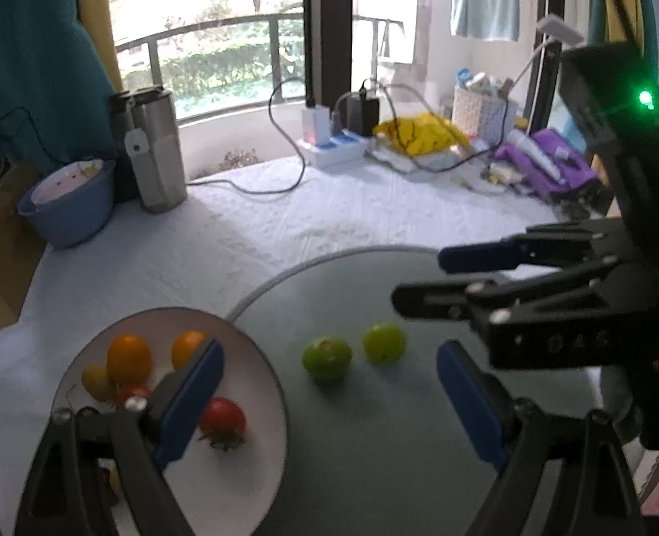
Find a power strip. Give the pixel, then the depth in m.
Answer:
(331,146), 0.419 m

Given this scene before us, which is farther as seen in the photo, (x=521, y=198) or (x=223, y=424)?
(x=521, y=198)

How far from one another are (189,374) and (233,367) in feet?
0.303

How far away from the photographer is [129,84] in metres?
1.191

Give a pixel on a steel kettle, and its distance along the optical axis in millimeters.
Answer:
[156,151], 287 millimeters

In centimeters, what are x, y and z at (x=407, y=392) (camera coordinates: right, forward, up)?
(5.1, 17.8, -8.2)

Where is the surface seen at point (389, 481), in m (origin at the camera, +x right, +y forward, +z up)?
(0.034, 0.135, -0.122)

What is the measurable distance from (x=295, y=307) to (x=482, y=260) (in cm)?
14.3

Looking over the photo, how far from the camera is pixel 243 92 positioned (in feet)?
5.269

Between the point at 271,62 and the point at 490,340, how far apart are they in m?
2.030

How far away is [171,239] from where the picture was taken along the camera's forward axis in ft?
0.986

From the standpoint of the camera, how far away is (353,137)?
447 mm

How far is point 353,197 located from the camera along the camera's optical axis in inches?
14.09

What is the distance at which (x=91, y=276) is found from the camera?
253mm

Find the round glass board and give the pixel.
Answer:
[379, 486]

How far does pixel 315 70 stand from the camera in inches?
17.63

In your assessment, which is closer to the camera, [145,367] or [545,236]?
[545,236]

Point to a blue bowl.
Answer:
(70,204)

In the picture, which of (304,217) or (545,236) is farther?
(304,217)

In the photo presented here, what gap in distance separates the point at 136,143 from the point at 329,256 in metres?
0.254

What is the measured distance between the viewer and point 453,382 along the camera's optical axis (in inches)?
3.68

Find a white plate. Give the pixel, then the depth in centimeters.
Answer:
(252,486), 12.1 centimeters
